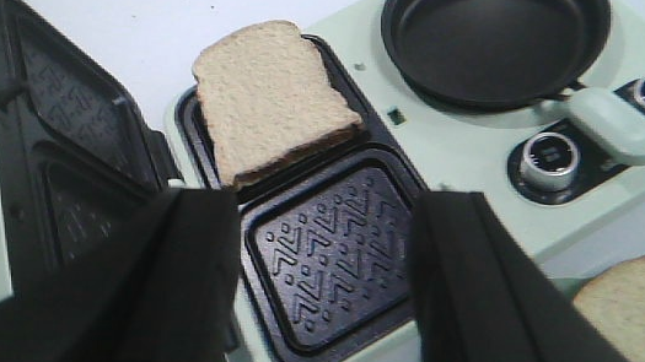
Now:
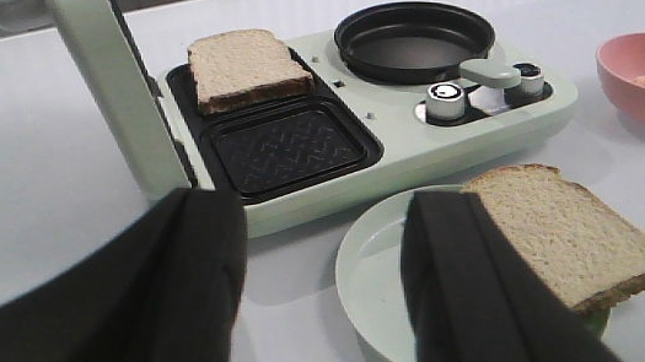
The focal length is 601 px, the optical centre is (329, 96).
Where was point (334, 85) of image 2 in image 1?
[391, 118]
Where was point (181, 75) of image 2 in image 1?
[191, 108]
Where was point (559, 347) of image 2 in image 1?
on the gripper
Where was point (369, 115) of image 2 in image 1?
[443, 185]
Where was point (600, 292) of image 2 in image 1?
out of view
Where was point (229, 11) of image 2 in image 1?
out of view
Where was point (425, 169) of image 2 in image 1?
hidden
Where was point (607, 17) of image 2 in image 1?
out of view
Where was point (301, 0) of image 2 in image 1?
out of view
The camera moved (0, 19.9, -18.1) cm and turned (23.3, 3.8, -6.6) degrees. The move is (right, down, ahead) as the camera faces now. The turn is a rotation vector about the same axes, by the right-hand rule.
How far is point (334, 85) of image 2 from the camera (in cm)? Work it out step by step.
Same point in image 1: (391, 118)
Lens distortion: small
Corrected for the turn = (391, 118) rotated by (-23.3, -3.8, 6.6) degrees = (336, 386)
Shift in y = 386 - 85 = 301 px
Pixels from centre = 386 - 96 = 290 px
Depth = (focal length · move down - pixels from centre · move ahead) / shift = (601 · 19.9 - 290 · (-18.1)) / 301 = (11959.9 - (-5249)) / 301 = 17208.9 / 301 = 57.2 cm
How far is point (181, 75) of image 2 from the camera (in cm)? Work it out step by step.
Same point in image 1: (191, 108)
Lens distortion: small
Corrected for the turn = (191, 108) rotated by (-23.3, -3.8, 6.6) degrees = (117, 350)
Shift in y = 350 - 75 = 275 px
Pixels from centre = 350 - 96 = 254 px
Depth = (focal length · move down - pixels from centre · move ahead) / shift = (601 · 19.9 - 254 · (-18.1)) / 275 = (11959.9 - (-4597.4)) / 275 = 16557.3 / 275 = 60.2 cm
